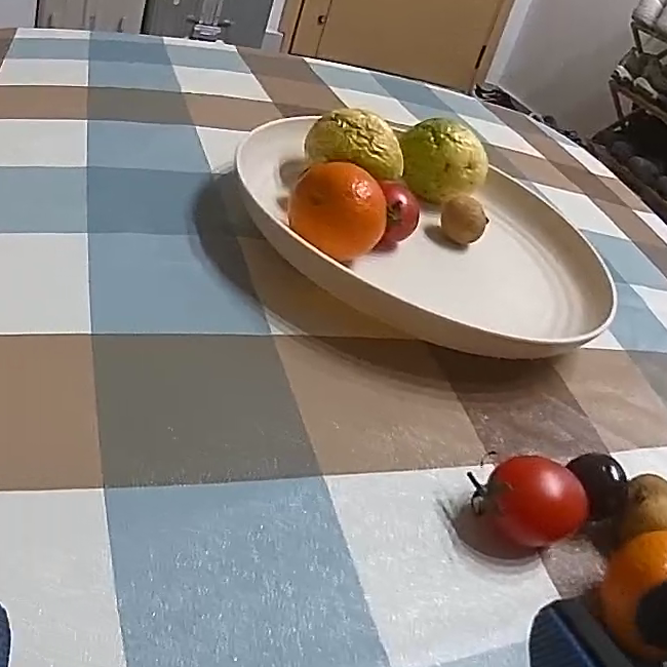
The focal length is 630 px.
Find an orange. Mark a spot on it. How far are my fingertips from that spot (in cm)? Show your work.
Where the fingertips would meet: at (269, 582), depth ≈ 13.1 cm
Orange: at (339, 211), depth ≈ 24.3 cm
Ahead = object depth - fingertip depth = 24.3 - 13.1 = 11.2 cm
Right of the fingertips ≈ 2.8 cm
Down from the fingertips ≈ -11.7 cm
Distance = √(ahead² + right² + down²) = √(11.2² + 2.8² + (-11.7)²) = 16.4 cm
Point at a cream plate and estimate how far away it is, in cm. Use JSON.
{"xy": [527, 290], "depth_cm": 29.9}
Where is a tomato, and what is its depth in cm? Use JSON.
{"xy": [533, 499], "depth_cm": 17.5}
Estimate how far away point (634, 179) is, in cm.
147.2
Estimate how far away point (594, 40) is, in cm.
180.1
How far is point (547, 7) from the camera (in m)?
1.975
